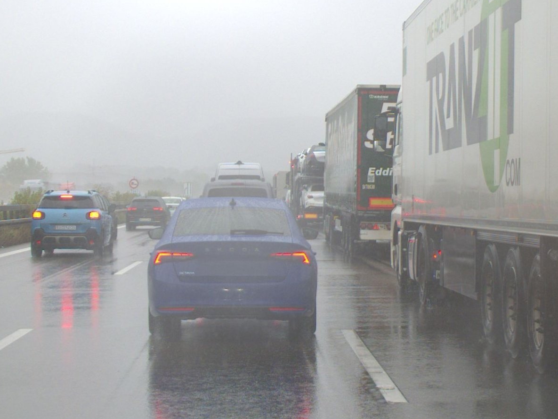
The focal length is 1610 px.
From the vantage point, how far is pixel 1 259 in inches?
1453

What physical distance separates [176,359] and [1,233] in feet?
94.2

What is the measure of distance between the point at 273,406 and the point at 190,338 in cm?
106

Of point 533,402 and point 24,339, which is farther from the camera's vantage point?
point 24,339

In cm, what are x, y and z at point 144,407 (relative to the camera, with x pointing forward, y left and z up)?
(1564, 130, -191)

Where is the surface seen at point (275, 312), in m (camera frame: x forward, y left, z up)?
(15.72, 0.04, -0.99)

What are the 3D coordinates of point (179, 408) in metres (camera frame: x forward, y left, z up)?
(15.71, 0.97, -1.93)

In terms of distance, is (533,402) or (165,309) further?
(165,309)

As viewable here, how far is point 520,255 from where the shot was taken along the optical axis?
1016 centimetres

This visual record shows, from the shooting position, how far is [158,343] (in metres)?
15.8

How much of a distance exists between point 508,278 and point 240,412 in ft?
19.9

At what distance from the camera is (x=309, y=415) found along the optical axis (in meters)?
15.7

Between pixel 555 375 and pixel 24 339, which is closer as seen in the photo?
pixel 555 375

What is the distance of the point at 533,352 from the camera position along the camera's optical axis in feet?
33.0

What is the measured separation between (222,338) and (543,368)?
20.0 feet

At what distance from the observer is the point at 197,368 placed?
1577 centimetres

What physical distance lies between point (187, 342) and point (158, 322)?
0.35 metres

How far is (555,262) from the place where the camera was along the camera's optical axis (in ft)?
33.2

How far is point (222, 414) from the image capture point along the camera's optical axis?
1572 centimetres

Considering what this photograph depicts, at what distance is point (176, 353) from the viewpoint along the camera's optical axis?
15.7 metres

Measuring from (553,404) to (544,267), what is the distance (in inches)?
33.2
